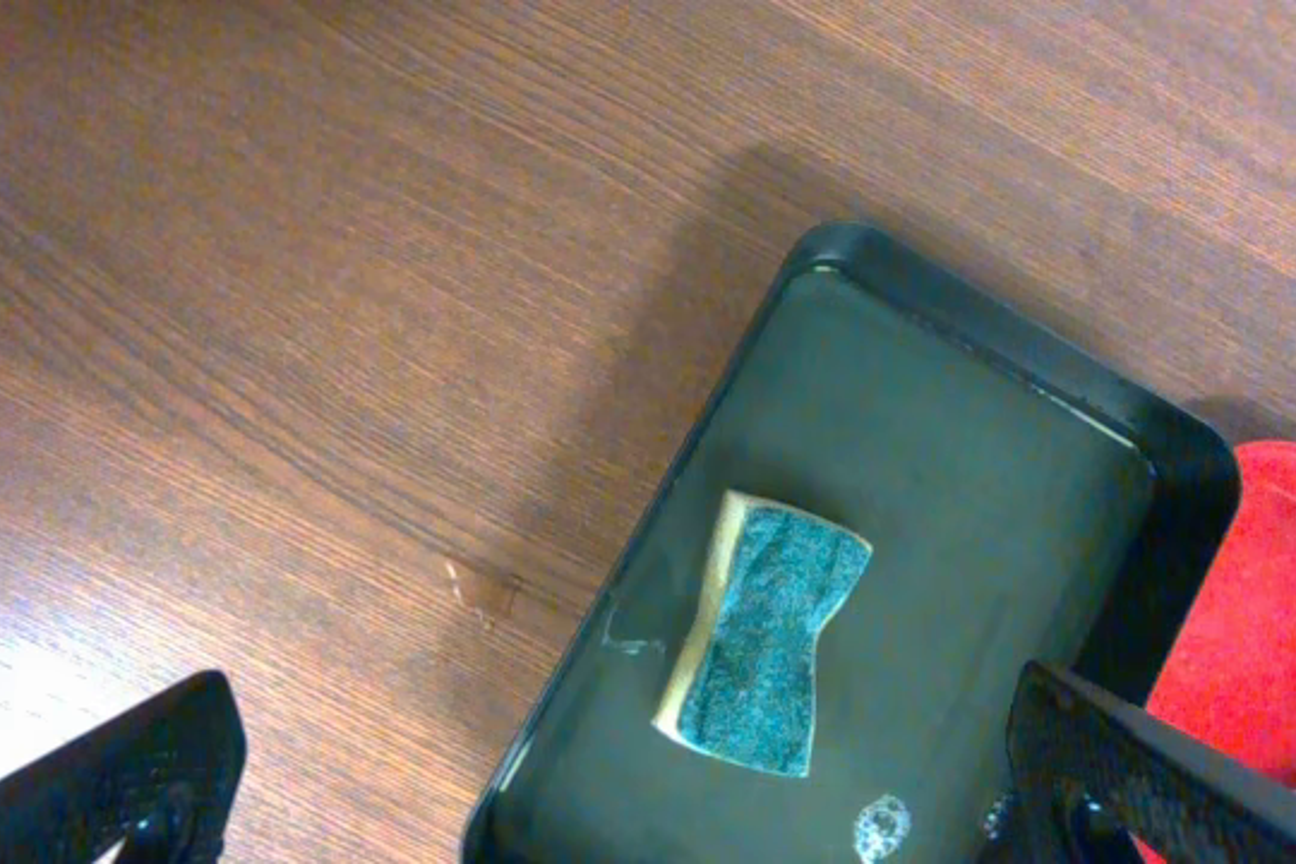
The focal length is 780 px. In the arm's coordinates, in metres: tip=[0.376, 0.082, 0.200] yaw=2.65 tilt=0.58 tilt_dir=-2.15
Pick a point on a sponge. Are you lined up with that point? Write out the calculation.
Sponge: pixel (786, 565)
Where the gripper would land: (596, 590)
Offset right in the picture: about 0.068 m
Offset up in the picture: about 0.009 m
Picture right, in the arm's axes = (cos(yaw), sin(yaw)) = (cos(2.65), sin(2.65)) = (-0.882, 0.472)
Picture up, in the arm's axes = (-sin(yaw), cos(yaw)) = (-0.472, -0.882)
Move = offset right * picture right + offset up * picture up = 0.068 * (-0.882, 0.472) + 0.009 * (-0.472, -0.882) = (-0.064, 0.024) m
New position = tip + move = (0.376, 0.082) + (-0.064, 0.024) = (0.312, 0.106) m
Length of the move = sqrt((-0.064)^2 + 0.024^2) = 0.068 m
Lined up (within 0.02 m)? 0.068 >= 0.02, so no
